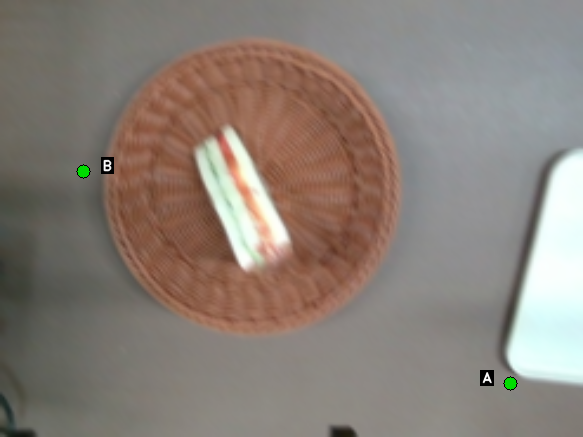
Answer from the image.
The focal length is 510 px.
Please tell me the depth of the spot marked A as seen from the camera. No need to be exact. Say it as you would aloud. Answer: six hundred fifteen millimetres
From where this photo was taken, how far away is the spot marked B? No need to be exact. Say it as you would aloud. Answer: five hundred forty-five millimetres
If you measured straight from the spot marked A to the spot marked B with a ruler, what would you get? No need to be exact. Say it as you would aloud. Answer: five hundred fifty-two millimetres
